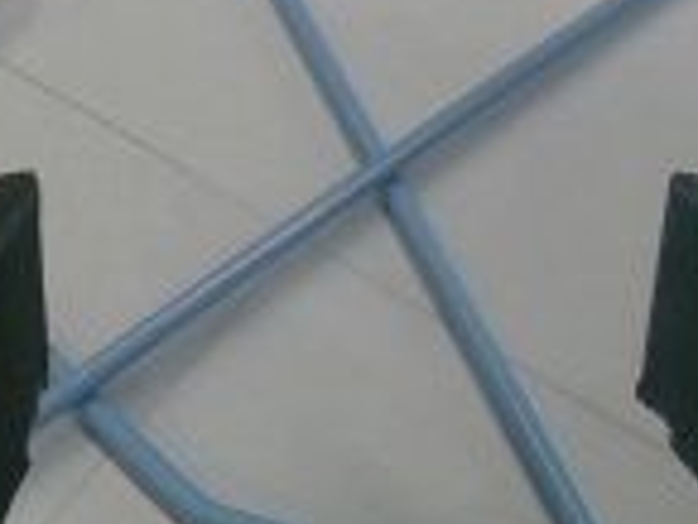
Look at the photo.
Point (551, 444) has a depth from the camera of 16.0 cm.
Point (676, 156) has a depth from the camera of 18.7 cm.
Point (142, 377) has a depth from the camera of 17.2 cm.
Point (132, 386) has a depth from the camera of 17.1 cm.
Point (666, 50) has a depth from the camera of 20.0 cm.
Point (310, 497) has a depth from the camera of 15.9 cm.
